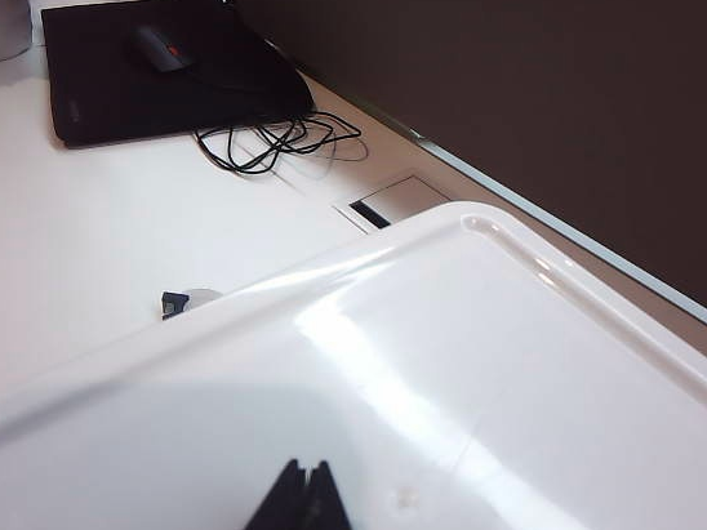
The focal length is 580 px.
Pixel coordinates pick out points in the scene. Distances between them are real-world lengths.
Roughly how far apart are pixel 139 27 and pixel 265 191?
32.7 cm

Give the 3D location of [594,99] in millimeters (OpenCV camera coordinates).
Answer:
(197, -135, 477)

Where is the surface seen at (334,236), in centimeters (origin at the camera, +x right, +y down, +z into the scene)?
(-1.8, -2.7, 56.0)

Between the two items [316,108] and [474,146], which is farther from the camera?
[316,108]

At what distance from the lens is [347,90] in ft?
2.417

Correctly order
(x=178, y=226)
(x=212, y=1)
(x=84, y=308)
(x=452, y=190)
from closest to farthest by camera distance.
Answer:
1. (x=84, y=308)
2. (x=178, y=226)
3. (x=452, y=190)
4. (x=212, y=1)

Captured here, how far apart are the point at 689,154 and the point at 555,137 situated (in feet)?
0.382

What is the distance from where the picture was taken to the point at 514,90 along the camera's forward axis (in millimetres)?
536

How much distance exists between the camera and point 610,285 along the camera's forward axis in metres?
0.525

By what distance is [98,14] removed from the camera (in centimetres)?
83.3

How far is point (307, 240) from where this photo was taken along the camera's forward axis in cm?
55.4

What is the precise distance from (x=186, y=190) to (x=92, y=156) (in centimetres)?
11.8

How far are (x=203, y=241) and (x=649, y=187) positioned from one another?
15.19 inches

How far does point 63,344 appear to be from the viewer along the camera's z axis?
17.42 inches

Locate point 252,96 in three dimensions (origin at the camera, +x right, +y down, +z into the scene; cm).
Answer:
(-12.3, -20.5, 71.3)

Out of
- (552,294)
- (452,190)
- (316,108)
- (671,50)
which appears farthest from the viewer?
(316,108)

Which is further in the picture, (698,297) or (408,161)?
(408,161)

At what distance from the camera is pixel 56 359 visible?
1.421 feet

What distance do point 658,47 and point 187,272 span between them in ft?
1.337

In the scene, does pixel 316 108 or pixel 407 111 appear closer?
pixel 407 111

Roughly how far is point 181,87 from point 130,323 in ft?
1.151

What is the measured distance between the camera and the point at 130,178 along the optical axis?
601mm

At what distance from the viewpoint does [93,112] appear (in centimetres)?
64.7
